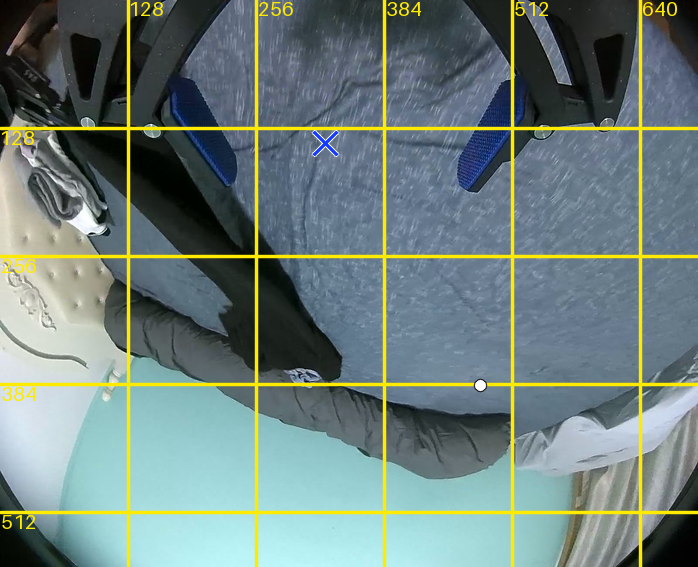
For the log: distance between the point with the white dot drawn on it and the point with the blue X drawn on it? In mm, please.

668

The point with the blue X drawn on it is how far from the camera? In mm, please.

281

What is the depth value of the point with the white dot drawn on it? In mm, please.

600

